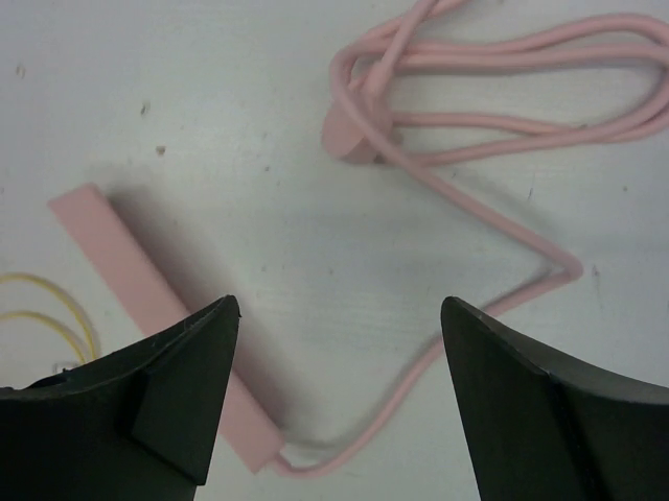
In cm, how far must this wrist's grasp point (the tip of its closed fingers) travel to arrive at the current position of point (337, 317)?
11.8

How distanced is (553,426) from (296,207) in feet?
0.667

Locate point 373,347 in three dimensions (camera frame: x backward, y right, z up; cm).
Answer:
(-26.6, 2.0, -5.8)

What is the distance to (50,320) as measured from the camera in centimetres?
30.5

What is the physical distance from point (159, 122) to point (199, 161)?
0.035 metres

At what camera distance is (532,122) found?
222 millimetres

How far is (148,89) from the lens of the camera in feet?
0.830

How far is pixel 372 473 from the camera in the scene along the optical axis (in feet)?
0.946

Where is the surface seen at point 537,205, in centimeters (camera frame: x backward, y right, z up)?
(-23.1, 11.0, 2.9)

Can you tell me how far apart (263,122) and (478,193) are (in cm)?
13.3

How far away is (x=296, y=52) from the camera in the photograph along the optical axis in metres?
0.234

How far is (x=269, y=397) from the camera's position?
0.946ft

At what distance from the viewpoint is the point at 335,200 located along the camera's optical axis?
0.818 feet

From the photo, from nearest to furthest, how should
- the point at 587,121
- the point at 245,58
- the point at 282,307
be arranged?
the point at 587,121, the point at 245,58, the point at 282,307

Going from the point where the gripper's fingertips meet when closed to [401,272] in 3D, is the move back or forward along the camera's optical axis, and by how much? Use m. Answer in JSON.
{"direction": "forward", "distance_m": 0.103}

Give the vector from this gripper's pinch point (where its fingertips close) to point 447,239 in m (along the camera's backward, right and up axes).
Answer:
(-0.094, 0.063, 0.028)

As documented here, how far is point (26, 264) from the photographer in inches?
11.69

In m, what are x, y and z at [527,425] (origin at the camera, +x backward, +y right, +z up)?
(-0.081, 0.037, -0.033)

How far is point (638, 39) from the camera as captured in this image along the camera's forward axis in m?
0.207

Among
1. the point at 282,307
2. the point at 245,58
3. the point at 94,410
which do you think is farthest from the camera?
the point at 282,307

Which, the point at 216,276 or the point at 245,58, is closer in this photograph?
the point at 245,58

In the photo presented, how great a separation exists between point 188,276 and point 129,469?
21.5 cm

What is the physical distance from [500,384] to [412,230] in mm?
158

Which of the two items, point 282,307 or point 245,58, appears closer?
point 245,58

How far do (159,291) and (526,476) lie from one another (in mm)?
234

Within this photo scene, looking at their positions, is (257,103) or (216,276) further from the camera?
(216,276)

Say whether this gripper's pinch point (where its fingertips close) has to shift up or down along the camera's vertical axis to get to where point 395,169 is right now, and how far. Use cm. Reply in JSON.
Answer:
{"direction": "up", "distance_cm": 6.9}
